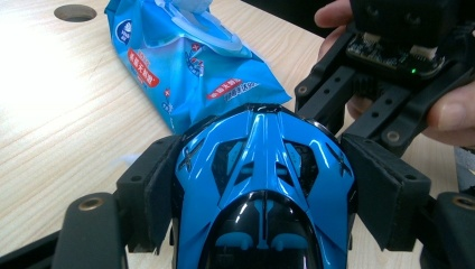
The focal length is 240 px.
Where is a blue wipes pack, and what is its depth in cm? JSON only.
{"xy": [191, 62], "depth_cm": 20.9}
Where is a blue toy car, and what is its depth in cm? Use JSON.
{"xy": [263, 191], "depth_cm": 7.3}
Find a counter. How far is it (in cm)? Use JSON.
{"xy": [50, 112], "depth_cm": 22.0}
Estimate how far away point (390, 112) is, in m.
0.119
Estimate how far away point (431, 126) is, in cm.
11.9
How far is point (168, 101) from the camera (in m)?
0.223
